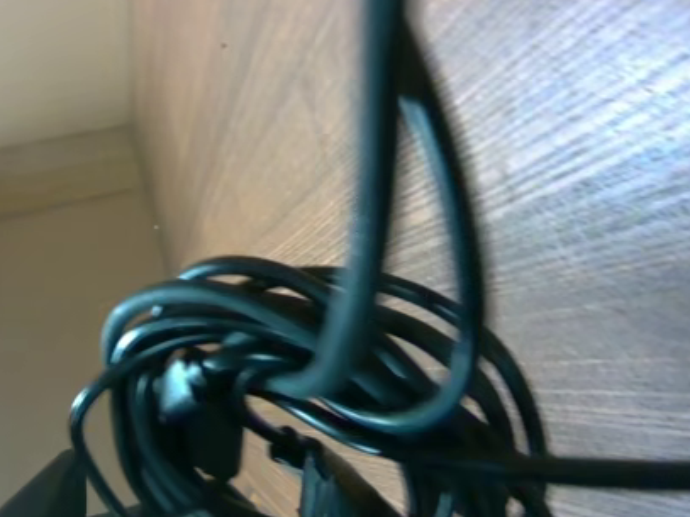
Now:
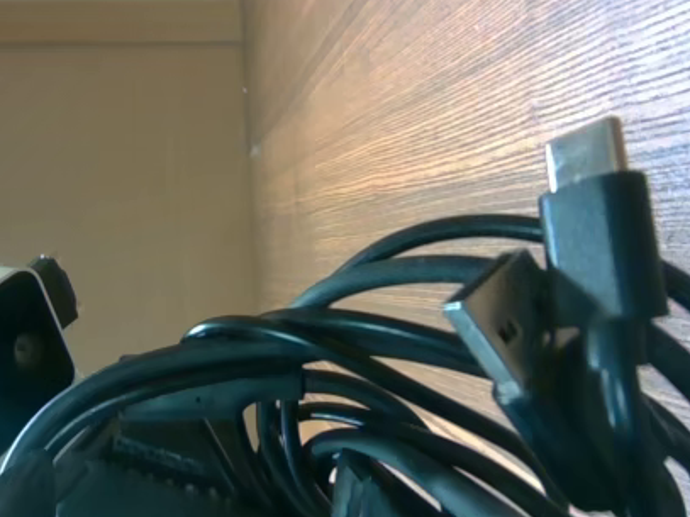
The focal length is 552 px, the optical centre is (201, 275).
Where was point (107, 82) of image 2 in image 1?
[27, 246]
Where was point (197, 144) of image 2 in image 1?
[122, 285]
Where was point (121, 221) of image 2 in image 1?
[63, 373]
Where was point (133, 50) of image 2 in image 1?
[46, 212]
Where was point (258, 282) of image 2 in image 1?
hidden
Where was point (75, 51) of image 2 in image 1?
out of view
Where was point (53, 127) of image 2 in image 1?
out of view
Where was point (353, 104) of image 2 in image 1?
[234, 232]
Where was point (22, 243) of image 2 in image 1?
out of view
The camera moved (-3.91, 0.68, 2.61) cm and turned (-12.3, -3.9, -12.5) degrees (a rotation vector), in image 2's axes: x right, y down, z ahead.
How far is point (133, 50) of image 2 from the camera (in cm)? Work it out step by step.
Same point in image 1: (46, 212)
Lens distortion: small
With the camera's turn undone = (46, 212) rotated by (12.3, 3.9, 12.5) degrees = (109, 60)
Disparity in x = 109 − 133 = -24 px
Pixels from centre = 109 − 201 = -92 px
Depth = (focal length × move right − pixels from centre × move ahead) ÷ disparity = (552 × (-3.91) − (-92) × 2.61) ÷ (-24) = (-2158.32 − (-240.12)) ÷ (-24) = -1918.2 ÷ (-24) = 79.9 cm
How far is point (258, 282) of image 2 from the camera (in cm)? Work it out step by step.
Same point in image 1: hidden, so can't triangulate
Depth ≈ 84.7 cm
